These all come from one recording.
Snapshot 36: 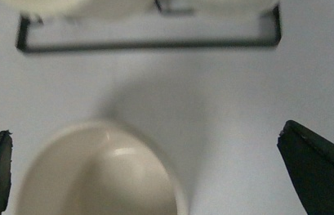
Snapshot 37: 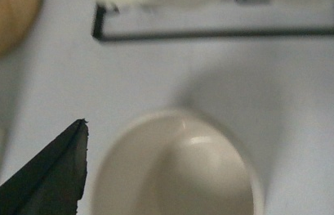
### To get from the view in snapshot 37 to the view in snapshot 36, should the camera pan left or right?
right

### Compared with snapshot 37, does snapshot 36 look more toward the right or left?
right

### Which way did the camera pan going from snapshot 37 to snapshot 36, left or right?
right

